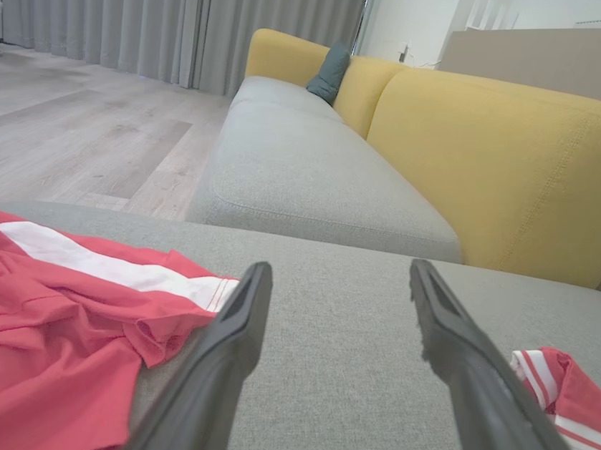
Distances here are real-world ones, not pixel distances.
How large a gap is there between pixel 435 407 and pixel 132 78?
11.949ft

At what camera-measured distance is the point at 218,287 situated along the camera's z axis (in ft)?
0.983

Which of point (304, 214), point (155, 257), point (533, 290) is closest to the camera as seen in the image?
point (155, 257)

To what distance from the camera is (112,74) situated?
315.7 cm

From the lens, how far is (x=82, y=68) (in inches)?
123.19

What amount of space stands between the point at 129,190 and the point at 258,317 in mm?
1371

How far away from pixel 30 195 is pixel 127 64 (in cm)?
281.6

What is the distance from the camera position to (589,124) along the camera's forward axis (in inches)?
22.71

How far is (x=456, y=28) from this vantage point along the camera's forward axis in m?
1.695

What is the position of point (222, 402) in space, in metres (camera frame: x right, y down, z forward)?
(-0.015, 0.034, 0.067)

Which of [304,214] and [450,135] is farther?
[450,135]

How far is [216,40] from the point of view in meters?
3.429

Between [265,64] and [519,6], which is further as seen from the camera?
[265,64]

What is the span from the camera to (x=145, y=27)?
3312 millimetres

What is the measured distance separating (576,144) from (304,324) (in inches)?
24.20

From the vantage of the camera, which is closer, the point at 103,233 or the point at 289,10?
the point at 103,233

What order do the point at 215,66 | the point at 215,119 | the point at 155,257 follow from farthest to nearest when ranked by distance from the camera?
the point at 215,66 → the point at 215,119 → the point at 155,257

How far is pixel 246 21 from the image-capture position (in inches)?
133.22

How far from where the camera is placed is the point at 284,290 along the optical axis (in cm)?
34.5

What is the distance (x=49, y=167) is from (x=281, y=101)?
957 mm

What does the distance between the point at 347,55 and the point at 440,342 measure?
2477mm

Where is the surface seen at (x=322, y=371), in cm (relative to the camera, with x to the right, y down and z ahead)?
(1.7, 11.2, 26.1)

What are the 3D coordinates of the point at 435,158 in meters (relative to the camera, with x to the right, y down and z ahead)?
(0.390, -0.194, 0.983)
